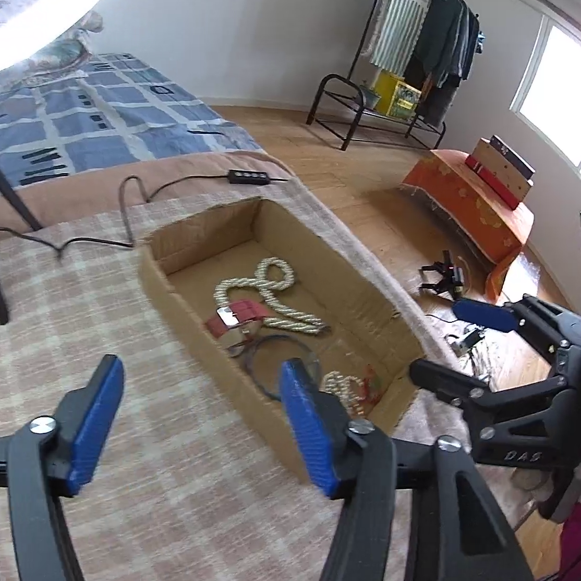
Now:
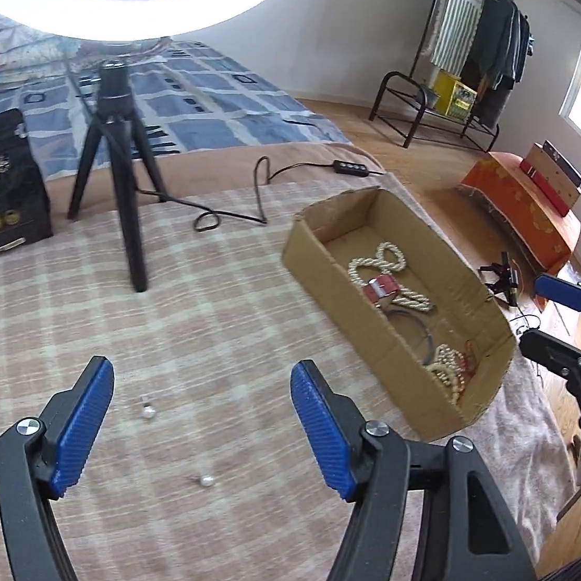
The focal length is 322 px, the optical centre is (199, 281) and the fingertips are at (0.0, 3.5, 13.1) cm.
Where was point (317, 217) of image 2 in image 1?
[177, 238]
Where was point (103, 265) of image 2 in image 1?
out of view
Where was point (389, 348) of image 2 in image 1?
[238, 384]
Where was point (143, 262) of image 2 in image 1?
[2, 296]
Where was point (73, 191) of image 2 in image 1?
out of view
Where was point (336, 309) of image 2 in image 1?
[187, 339]
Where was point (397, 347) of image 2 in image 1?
[243, 384]
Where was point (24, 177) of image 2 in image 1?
out of view
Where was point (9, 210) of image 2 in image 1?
out of view
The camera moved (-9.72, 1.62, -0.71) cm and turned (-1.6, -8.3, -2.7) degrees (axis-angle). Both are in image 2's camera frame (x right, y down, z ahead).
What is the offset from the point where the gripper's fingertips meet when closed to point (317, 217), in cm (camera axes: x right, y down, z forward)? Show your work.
Same point in image 1: (177, 238)
Lens distortion: too large to triangulate
Estimated depth ~ 31.4 cm
Right of the camera ~ 12.3 cm
Down from the camera ~ -6.6 cm
From the fingertips = (right, down, depth) - fingertips = (12.3, -6.6, 31.4) - (0.0, 3.5, 13.1) = (12.3, -10.1, 18.3) cm
Would the fingertips close on that exact spot? no
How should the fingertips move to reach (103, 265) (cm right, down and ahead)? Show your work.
Same point in image 1: out of view, so can't triangulate
Estimated depth ~ 30.6 cm
Right of the camera ~ -9.4 cm
Down from the camera ~ -1.5 cm
From the fingertips = (right, down, depth) - fingertips = (-9.4, -1.5, 30.6) - (0.0, 3.5, 13.1) = (-9.4, -5.0, 17.5) cm
Would the fingertips close on that exact spot? no
